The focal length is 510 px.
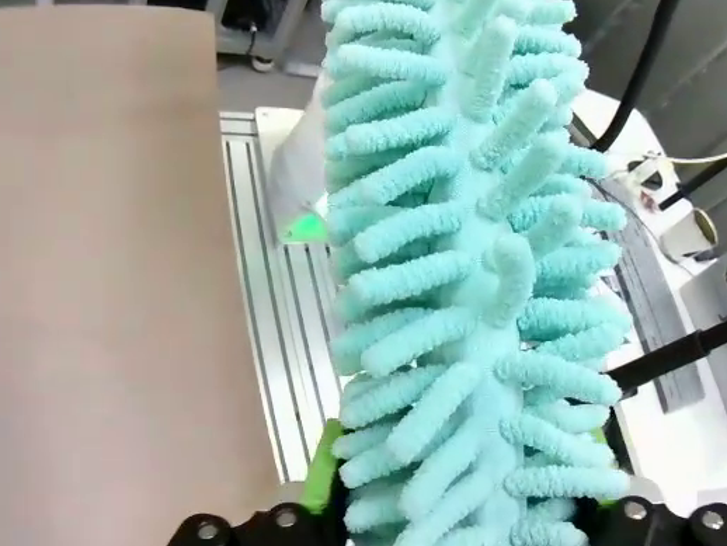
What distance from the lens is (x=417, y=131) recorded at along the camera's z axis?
11.9 centimetres

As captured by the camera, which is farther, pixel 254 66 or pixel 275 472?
pixel 254 66

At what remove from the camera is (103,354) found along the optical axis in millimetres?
383

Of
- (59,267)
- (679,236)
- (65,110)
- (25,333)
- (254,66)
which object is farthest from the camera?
(254,66)

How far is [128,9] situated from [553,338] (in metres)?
0.68

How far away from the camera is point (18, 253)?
0.38 metres

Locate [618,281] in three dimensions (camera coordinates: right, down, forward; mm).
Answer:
(419, 10, 766)

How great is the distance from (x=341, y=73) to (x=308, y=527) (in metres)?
0.11

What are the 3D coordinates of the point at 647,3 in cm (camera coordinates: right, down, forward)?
(133.2, -131.9, 192.5)

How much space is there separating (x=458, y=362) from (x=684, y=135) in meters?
2.37

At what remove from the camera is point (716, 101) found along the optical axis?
68.10 inches

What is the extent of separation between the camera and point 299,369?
1.978ft

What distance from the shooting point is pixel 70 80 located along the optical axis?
481 millimetres

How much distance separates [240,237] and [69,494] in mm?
394

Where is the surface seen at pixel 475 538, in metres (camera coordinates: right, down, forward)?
(0.024, 0.059, 0.100)

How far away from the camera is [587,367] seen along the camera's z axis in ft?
0.39

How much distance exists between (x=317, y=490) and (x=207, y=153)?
1.519ft

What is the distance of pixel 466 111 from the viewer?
0.12 metres

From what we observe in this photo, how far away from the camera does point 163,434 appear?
377mm

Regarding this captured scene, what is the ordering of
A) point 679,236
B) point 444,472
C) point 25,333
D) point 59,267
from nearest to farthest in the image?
point 444,472
point 25,333
point 59,267
point 679,236

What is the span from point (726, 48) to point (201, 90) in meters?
2.17

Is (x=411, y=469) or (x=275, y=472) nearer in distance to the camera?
(x=411, y=469)

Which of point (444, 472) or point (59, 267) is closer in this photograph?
point (444, 472)
